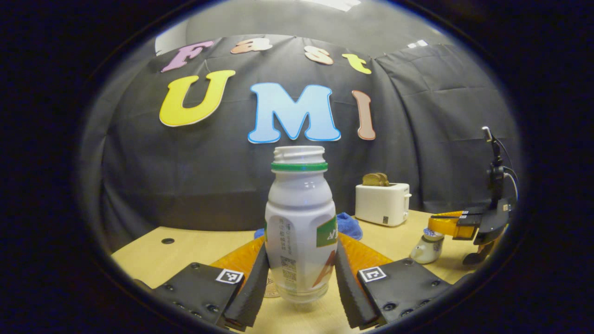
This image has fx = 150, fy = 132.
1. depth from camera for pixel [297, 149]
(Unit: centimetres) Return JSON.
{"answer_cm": 8.9}
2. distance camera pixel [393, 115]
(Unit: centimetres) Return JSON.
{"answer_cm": 77.2}
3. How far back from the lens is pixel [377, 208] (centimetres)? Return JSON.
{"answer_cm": 47.0}
